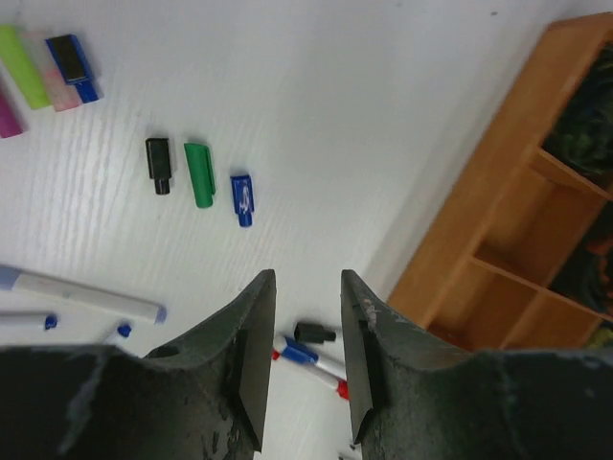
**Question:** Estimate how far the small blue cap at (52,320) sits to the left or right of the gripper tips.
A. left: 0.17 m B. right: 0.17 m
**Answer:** A

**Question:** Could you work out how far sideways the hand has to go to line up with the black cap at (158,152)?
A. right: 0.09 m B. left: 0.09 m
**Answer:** B

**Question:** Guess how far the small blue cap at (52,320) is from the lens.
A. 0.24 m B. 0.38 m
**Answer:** A

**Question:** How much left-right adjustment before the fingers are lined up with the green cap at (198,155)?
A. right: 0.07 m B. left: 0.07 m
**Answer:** B

